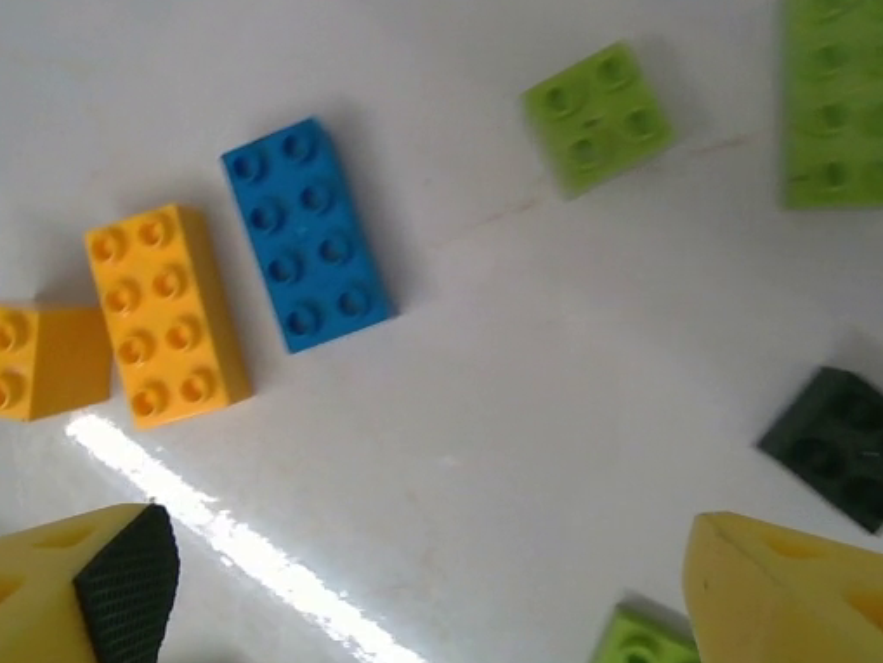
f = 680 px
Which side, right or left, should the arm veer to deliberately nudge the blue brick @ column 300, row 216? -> left
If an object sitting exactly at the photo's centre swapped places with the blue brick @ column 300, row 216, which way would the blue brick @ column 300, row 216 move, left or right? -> right
